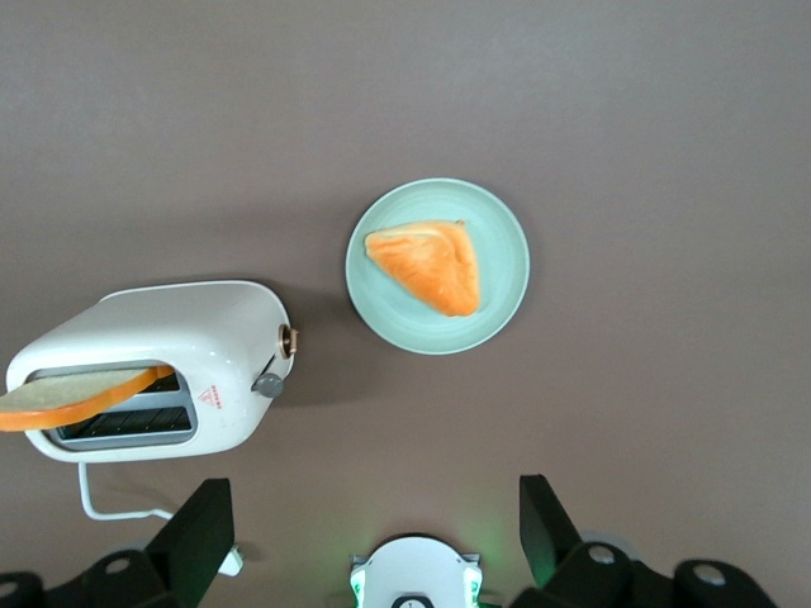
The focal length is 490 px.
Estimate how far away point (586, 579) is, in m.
0.09
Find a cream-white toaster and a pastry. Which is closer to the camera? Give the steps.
Cream-white toaster: pixel (150, 359), depth ≈ 42.2 cm
Pastry: pixel (428, 265), depth ≈ 50.9 cm
Depths: 42.2 < 50.9
Closer: cream-white toaster
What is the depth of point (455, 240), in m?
0.52
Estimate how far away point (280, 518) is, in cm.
68.4
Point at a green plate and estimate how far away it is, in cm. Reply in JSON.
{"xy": [501, 241], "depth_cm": 53.5}
